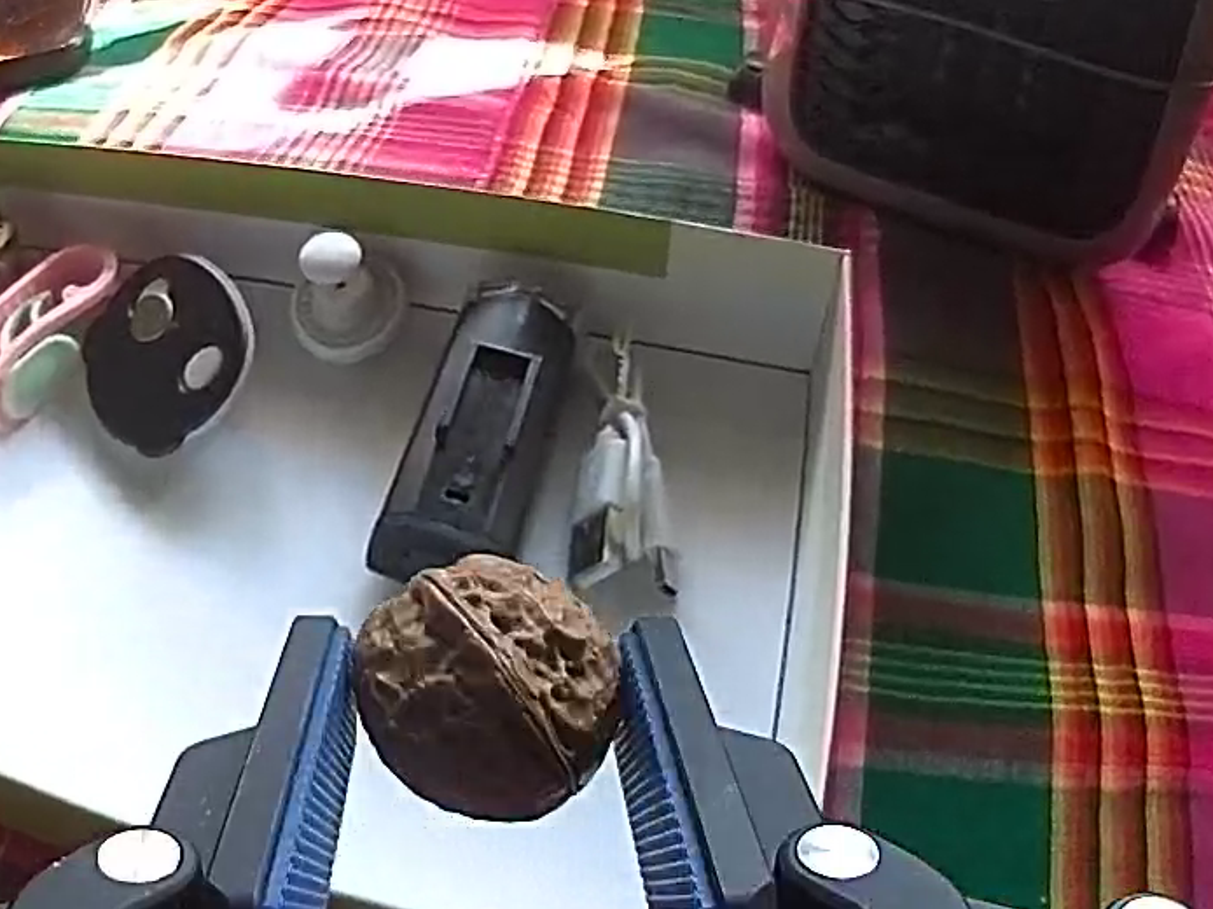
(1) From the camera's point of view, does the walnut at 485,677 need to move closer or farther to get to the box at 97,607?
Solution: Farther.
(2) Direction check: does moving the walnut to the box at 97,607 mean going left or right in the image?
Solution: Left.
(3) Is the walnut more than 10 millimetres wide from edge to edge? Answer yes or no.
Solution: Yes.
